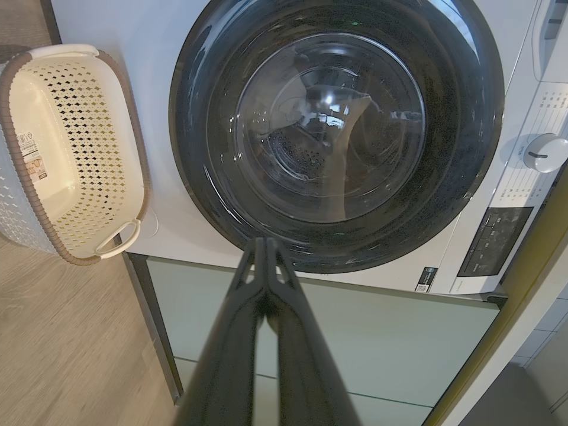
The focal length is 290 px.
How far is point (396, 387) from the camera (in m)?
0.711
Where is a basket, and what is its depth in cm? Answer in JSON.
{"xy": [39, 116], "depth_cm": 47.8}
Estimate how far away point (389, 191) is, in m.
0.481
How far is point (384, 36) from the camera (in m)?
0.376
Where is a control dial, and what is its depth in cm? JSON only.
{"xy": [546, 152], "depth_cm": 42.4}
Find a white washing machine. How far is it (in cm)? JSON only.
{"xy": [360, 125], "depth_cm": 45.6}
